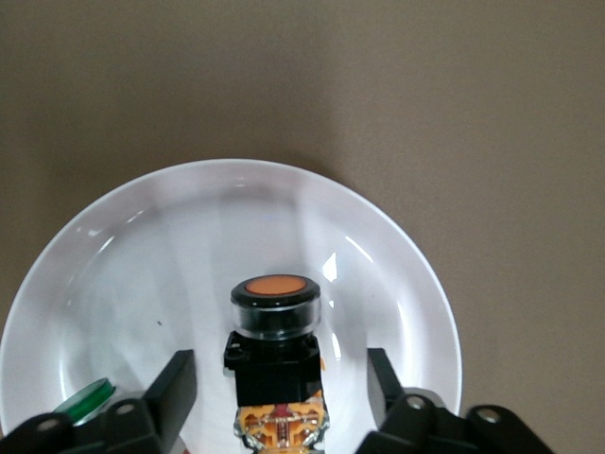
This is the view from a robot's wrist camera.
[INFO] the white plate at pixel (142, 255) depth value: 15.4cm
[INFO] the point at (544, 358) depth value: 17.3cm
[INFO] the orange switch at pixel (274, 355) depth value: 13.6cm
